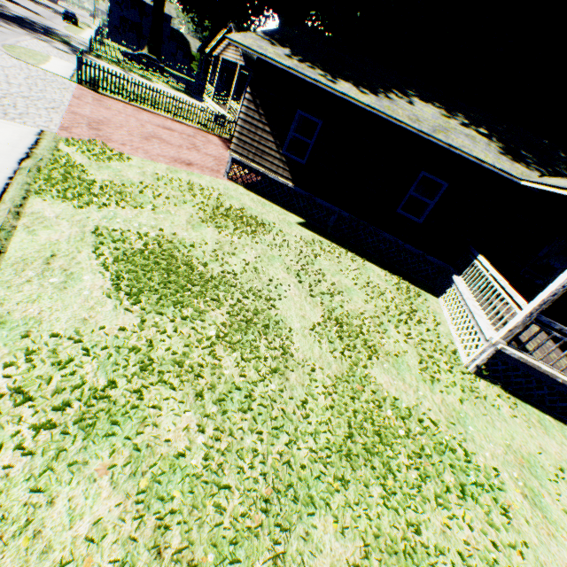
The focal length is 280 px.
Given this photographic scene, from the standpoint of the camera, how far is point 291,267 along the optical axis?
8.05 m

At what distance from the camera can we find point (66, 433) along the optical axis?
115 inches

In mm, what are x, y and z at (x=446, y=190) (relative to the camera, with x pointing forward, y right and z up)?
(10062, 5802, 3317)

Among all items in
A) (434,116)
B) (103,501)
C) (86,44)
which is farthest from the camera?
(86,44)

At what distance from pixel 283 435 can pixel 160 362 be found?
6.47 feet

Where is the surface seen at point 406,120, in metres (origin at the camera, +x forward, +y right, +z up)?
(8.72, 3.77, 5.03)

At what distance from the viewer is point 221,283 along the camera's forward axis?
6.07 m

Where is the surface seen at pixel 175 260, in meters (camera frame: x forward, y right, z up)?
(6.05, -2.30, 0.48)

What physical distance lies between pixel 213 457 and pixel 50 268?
3941mm

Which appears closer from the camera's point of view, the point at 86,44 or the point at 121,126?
the point at 121,126

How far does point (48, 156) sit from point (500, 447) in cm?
1237

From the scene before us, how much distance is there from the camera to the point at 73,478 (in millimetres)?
2695

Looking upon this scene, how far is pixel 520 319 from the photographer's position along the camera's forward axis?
21.0 ft

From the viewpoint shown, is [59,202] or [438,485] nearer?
[438,485]

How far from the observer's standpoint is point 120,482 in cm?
281

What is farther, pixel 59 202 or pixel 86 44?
pixel 86 44

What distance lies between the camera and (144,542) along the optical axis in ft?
8.34

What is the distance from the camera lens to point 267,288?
6.60 metres

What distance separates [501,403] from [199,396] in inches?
278

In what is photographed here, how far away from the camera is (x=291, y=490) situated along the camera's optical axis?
3373mm

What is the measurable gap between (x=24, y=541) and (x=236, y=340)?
3150mm

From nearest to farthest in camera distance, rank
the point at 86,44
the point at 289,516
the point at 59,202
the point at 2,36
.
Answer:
1. the point at 289,516
2. the point at 59,202
3. the point at 2,36
4. the point at 86,44

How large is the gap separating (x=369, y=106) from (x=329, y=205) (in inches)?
142
